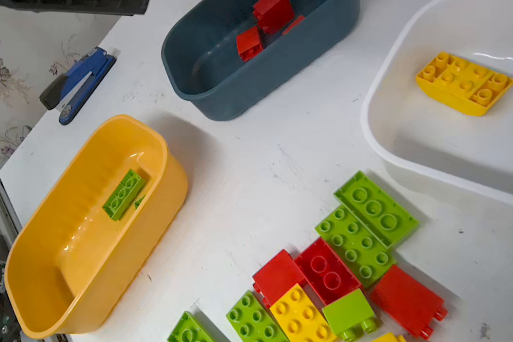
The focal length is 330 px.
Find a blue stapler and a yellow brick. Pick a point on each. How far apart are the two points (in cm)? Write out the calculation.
Blue stapler: at (74, 85), depth ≈ 61.5 cm
Yellow brick: at (302, 322), depth ≈ 26.1 cm
Difference in the image plane ≈ 42.5 cm
Depth difference = 61.5 - 26.1 = 35.4 cm
Distance = sqrt(difference in the image plane^2 + depth difference^2) = sqrt(42.5^2 + 35.4^2) = 55.3 cm
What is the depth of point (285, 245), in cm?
31.6
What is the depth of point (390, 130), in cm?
30.2
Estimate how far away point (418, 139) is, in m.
0.295
